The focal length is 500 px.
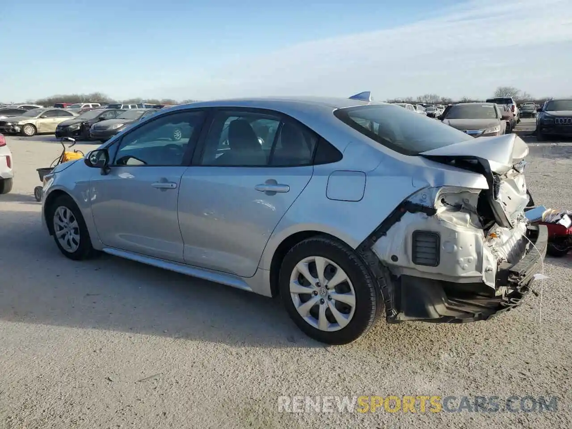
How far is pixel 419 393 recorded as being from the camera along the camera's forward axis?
2.88m

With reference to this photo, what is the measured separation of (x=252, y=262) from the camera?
145 inches

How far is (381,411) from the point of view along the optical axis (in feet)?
8.97

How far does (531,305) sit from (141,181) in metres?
3.40

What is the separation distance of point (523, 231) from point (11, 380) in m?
3.68

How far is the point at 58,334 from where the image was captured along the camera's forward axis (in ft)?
12.0

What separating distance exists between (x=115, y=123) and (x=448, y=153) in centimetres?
1995

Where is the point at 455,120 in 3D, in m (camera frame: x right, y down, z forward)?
(4.81, -2.66, 14.20)

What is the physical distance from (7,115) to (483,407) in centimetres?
3314

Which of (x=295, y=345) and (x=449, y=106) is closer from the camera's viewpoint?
(x=295, y=345)

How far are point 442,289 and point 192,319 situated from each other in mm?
1891

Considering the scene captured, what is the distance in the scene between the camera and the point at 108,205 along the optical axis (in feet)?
15.4

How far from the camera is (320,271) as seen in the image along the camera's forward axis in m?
3.34

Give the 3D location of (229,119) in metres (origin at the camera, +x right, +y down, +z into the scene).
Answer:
(-0.45, -0.77, 4.01)

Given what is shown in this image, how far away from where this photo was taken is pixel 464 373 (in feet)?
10.1

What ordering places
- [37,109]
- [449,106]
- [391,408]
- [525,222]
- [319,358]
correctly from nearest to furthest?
[391,408] < [319,358] < [525,222] < [449,106] < [37,109]

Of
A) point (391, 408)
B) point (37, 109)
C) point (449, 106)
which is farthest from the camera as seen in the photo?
point (37, 109)

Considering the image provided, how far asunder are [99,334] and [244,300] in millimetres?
1174

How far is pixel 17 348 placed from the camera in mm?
3453

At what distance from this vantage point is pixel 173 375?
3.10 meters

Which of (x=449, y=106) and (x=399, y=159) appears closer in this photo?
(x=399, y=159)

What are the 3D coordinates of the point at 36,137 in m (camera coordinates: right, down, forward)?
(-12.89, -3.99, 25.84)

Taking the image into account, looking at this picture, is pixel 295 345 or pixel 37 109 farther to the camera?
pixel 37 109
